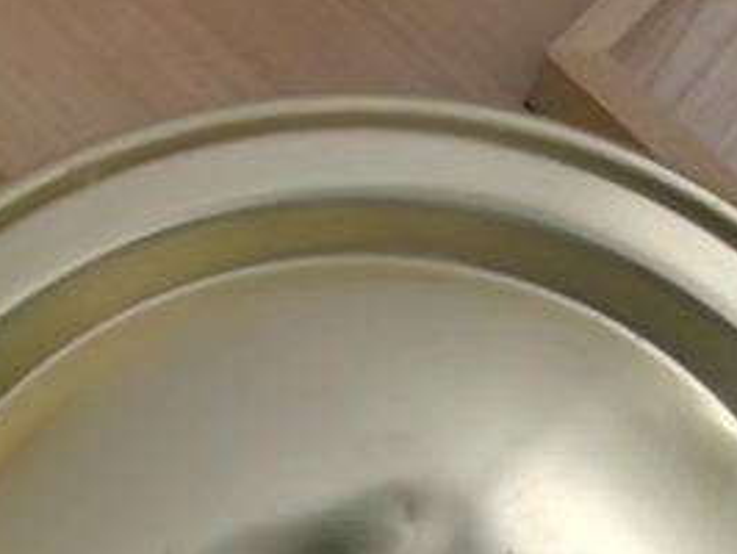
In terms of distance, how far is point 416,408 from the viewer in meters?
0.143

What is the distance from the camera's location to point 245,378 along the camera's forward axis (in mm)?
145

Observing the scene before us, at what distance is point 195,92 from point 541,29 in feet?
0.231

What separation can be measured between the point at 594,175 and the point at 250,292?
4.7 cm

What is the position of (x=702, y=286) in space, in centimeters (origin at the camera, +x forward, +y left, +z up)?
(13.8, -4.3, -0.1)

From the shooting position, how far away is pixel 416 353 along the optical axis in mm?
144

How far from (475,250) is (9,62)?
0.124 meters

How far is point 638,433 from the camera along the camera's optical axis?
14.0cm

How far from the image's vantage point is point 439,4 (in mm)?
226

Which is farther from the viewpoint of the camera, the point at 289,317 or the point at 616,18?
the point at 616,18

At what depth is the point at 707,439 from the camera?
0.139m

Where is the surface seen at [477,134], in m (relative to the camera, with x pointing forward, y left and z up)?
(0.137, -0.014, 0.017)

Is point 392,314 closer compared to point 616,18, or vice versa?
point 392,314

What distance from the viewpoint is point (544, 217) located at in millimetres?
138

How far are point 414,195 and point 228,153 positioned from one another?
2.3 cm

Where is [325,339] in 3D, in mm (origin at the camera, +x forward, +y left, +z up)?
(144, 6, -8)

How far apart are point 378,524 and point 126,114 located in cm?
11.4

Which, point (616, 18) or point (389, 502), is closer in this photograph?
point (389, 502)

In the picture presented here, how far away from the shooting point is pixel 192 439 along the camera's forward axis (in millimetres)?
144

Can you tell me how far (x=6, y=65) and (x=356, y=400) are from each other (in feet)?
0.398

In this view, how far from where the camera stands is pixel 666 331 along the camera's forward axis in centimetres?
14.0
